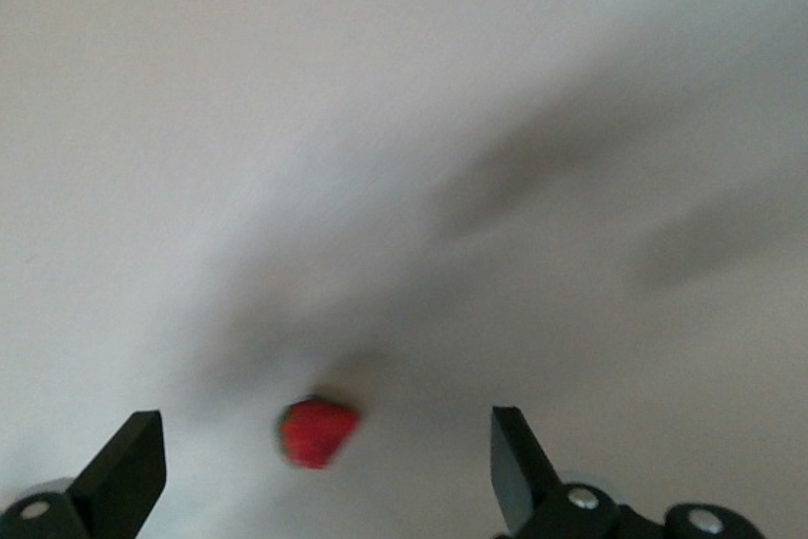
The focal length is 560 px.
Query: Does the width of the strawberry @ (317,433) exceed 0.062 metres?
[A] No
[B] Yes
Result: A
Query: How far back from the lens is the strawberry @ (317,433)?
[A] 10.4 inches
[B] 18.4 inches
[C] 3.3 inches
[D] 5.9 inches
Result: A
